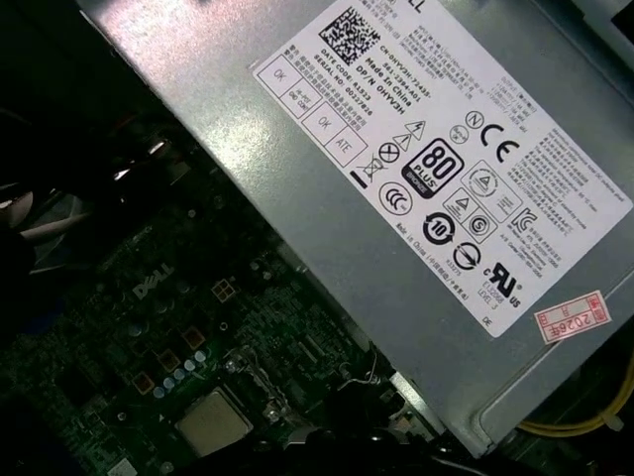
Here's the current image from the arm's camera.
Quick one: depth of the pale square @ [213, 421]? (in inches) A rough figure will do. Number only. 8
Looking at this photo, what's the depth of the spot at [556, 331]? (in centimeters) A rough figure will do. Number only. 8
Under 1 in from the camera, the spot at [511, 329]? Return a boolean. false
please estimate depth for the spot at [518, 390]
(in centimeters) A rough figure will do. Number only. 8
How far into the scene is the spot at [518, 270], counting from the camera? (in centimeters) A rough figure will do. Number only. 8
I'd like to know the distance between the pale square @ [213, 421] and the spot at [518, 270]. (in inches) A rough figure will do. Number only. 7
